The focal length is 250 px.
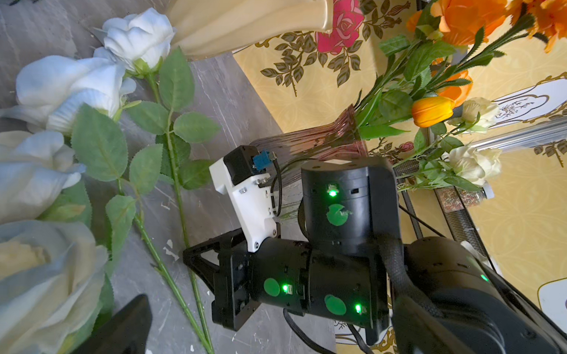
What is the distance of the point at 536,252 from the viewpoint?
0.660 metres

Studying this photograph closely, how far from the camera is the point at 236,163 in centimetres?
24.4

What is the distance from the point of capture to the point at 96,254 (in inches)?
4.88

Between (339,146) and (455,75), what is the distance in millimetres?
167

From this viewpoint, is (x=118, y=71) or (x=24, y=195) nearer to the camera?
(x=24, y=195)

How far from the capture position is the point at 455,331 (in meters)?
0.151

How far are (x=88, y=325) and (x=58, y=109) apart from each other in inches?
5.63

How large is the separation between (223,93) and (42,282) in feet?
1.357

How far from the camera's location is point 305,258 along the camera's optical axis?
214 millimetres

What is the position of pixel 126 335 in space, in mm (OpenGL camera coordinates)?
(-53, -50, -81)

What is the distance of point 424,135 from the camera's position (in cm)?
55.1

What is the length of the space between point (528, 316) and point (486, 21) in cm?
26.1

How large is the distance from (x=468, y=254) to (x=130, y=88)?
12.40 inches

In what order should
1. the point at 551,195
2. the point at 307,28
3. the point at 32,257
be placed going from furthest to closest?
1. the point at 551,195
2. the point at 307,28
3. the point at 32,257

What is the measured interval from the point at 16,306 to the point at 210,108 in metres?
0.357

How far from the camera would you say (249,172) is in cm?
24.2

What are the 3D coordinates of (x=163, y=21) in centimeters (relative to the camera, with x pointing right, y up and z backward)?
(-12.6, 15.3, -24.6)

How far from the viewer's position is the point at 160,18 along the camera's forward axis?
0.243 meters

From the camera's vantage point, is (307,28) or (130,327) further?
(307,28)

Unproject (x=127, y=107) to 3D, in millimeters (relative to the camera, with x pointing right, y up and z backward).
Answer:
(-141, 58, -211)

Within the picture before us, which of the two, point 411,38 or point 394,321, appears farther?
point 411,38

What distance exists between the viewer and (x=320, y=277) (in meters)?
0.202

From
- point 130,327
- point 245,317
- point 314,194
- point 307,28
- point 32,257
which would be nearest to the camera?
point 130,327
